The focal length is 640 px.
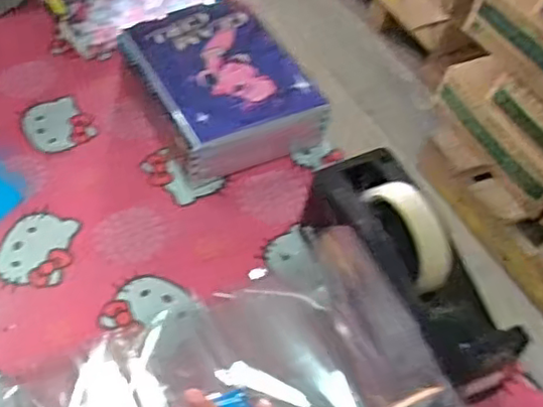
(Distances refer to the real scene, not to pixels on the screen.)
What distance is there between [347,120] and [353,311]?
1423 mm

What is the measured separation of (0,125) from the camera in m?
0.67

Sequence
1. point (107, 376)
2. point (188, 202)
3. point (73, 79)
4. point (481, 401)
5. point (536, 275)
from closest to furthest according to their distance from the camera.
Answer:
point (107, 376) → point (481, 401) → point (188, 202) → point (73, 79) → point (536, 275)

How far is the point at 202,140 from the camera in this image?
60.6cm

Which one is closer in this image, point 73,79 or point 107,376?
point 107,376

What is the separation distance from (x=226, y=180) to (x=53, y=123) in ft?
0.67

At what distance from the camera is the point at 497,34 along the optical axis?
5.060 ft

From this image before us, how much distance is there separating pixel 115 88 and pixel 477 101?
1166 millimetres

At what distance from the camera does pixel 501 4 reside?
1.52 m

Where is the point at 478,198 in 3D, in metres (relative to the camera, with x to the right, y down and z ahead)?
(0.497, -0.012, 1.690)

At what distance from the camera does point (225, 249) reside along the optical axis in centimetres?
60.0

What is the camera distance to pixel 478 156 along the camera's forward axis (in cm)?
167.5

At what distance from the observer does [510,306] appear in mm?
1657

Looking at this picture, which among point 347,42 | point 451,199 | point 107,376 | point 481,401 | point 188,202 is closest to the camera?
point 107,376

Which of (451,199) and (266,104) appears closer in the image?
(266,104)

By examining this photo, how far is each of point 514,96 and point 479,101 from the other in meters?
0.10

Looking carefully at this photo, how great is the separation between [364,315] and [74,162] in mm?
331

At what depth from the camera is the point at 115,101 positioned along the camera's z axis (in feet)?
2.30

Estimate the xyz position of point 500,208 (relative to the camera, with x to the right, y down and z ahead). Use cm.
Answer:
(53.5, 1.1, 164.8)

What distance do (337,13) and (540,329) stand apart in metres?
1.22

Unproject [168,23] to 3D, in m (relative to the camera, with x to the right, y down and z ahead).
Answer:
(-0.116, -0.202, 0.706)

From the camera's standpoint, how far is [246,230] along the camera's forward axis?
613mm

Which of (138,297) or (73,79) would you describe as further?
(73,79)
